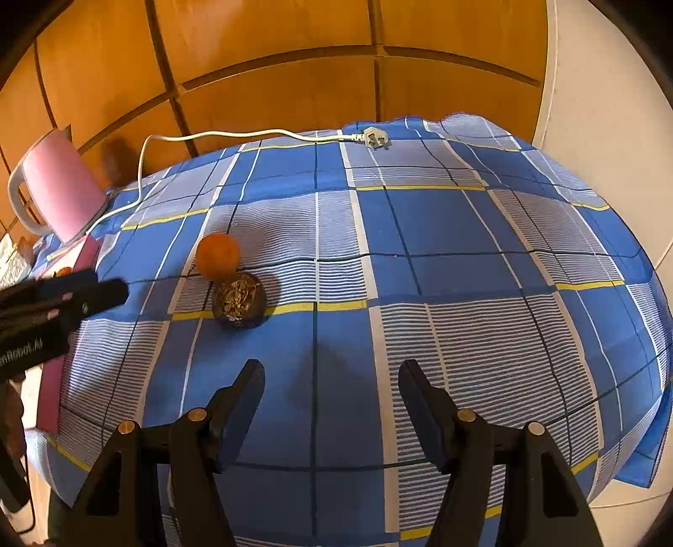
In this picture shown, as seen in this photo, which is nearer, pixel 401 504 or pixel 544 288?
pixel 401 504

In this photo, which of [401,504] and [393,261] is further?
[393,261]

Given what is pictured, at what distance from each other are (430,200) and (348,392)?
0.22 m

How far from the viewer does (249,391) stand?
9.5 centimetres

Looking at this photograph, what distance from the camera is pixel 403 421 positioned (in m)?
0.13

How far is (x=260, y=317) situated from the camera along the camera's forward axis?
0.582ft

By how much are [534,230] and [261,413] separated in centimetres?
31.6

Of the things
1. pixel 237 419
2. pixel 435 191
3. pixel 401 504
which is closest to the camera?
pixel 237 419

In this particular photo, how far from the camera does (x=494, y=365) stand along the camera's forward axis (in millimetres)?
143

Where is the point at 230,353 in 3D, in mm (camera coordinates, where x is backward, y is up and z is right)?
(-168, -42, -70)

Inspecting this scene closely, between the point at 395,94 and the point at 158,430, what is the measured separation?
1.776 feet

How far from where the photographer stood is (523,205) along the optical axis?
0.799 feet

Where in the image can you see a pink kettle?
(58, 193)

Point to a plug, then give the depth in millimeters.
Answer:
(374,137), 330 millimeters

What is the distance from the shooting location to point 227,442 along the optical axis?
68mm

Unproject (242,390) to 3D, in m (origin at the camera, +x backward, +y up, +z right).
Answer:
(-0.089, -0.036, -0.034)

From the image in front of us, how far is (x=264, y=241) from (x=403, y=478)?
0.22 metres

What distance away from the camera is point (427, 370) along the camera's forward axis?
0.15 meters

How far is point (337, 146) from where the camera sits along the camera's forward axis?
1.162 ft
